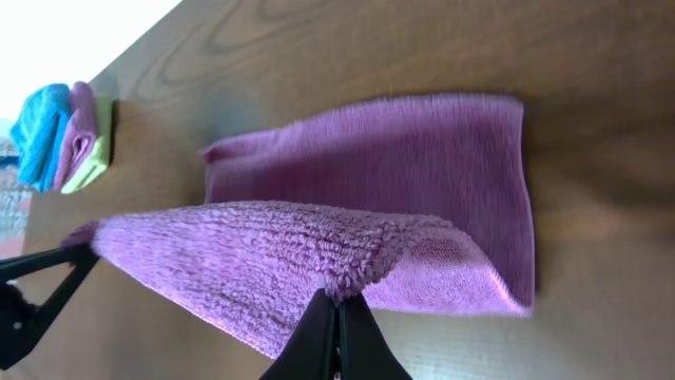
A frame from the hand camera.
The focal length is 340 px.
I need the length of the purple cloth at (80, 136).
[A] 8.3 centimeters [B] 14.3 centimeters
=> B
